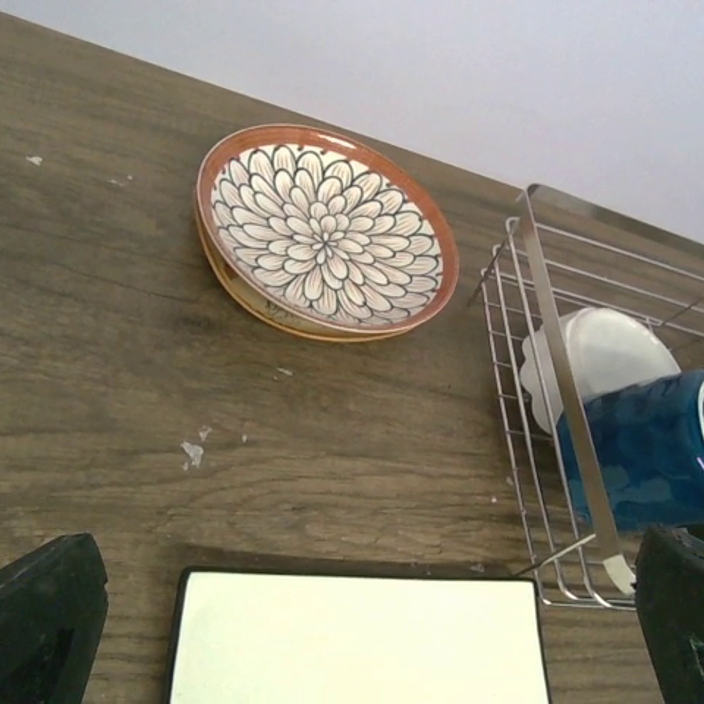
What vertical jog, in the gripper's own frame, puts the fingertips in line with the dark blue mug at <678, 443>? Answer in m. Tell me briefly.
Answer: Go 0.098 m down.
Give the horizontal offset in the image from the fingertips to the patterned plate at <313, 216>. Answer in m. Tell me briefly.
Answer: Looks like 0.044 m to the left.
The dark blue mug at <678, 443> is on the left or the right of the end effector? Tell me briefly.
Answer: Right.
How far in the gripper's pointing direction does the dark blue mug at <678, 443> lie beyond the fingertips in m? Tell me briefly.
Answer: 0.185 m forward.
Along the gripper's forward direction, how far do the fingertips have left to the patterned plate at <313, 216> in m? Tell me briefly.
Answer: 0.394 m from the fingertips.
